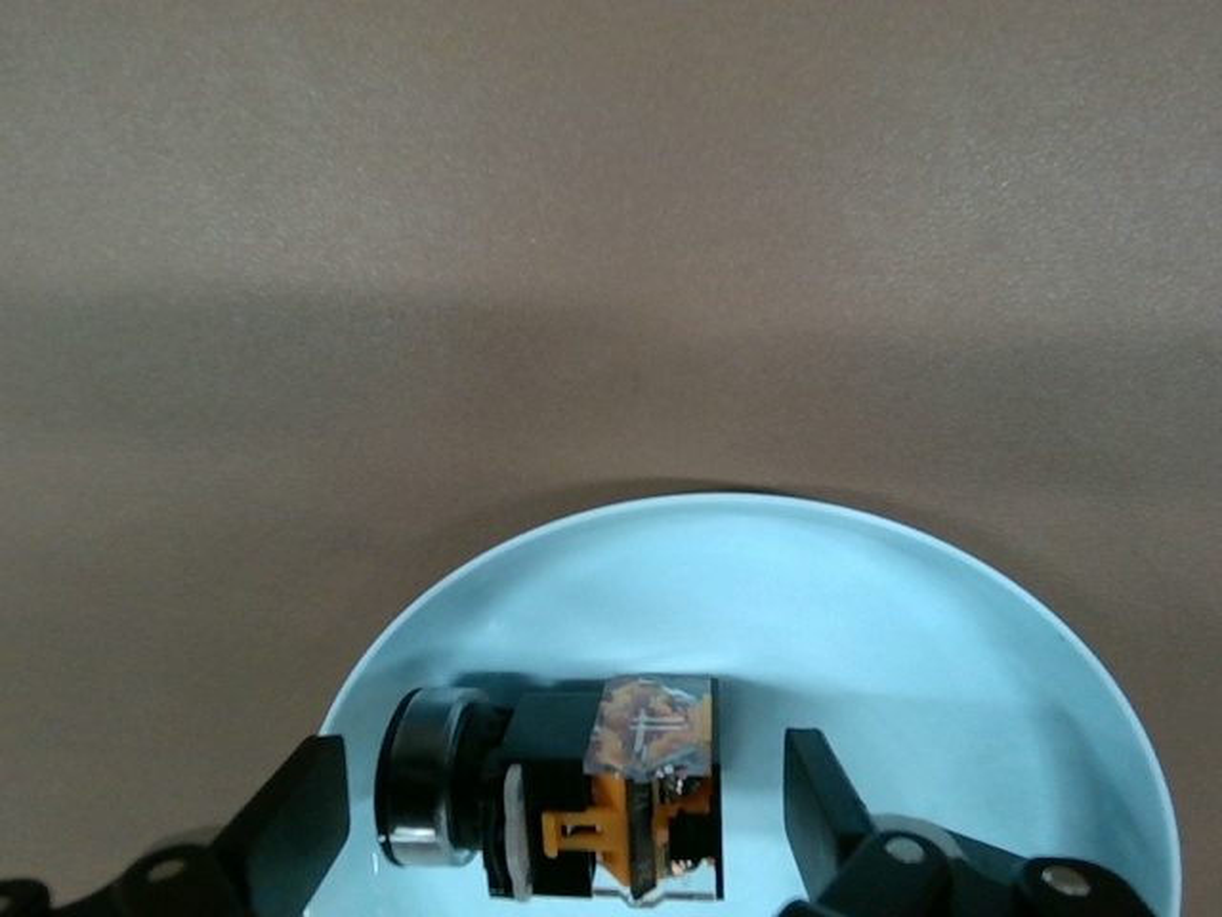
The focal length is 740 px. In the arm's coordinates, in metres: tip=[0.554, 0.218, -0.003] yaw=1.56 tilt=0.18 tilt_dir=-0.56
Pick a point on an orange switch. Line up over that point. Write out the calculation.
Orange switch: pixel (600, 788)
Going straight down, the gripper lands at: (570, 746)
Gap right in the image ≈ 0.010 m
Gap up in the image ≈ 0.010 m (measured in the arm's xy plane; from this camera angle, the point appears below the landing spot)
Image right, in the arm's axes = (cos(yaw), sin(yaw)) = (cos(1.56), sin(1.56)) = (0.011, 1.000)
Image up, in the arm's axes = (-sin(yaw), cos(yaw)) = (-1.000, 0.011)
Move = gap right × image right + gap up × image up = 0.010 × (0.011, 1.000) + 0.010 × (-1.000, 0.011) = (-0.010, 0.010) m
New position = tip + move = (0.554, 0.218) + (-0.010, 0.010) = (0.544, 0.228) m
Distance to move = √((-0.010)² + 0.010²) = 0.014 m
Lined up before moving (within 0.02 m)? 0.014 < 0.02, so yes
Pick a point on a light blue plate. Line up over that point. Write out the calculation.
Light blue plate: pixel (917, 633)
Going straight down, the gripper lands at: (570, 746)
Gap right in the image ≈ 0.075 m
Gap up in the image ≈ 0.026 m
Image right, in the arm's axes = (cos(yaw), sin(yaw)) = (cos(1.56), sin(1.56)) = (0.011, 1.000)
Image up, in the arm's axes = (-sin(yaw), cos(yaw)) = (-1.000, 0.011)
Move = gap right × image right + gap up × image up = 0.075 × (0.011, 1.000) + 0.026 × (-1.000, 0.011) = (-0.025, 0.075) m
New position = tip + move = (0.554, 0.218) + (-0.025, 0.075) = (0.529, 0.293) m
Distance to move = √((-0.025)² + 0.075²) = 0.079 m
Lined up before moving (within 0.02 m)? 0.079 ≥ 0.02, so no
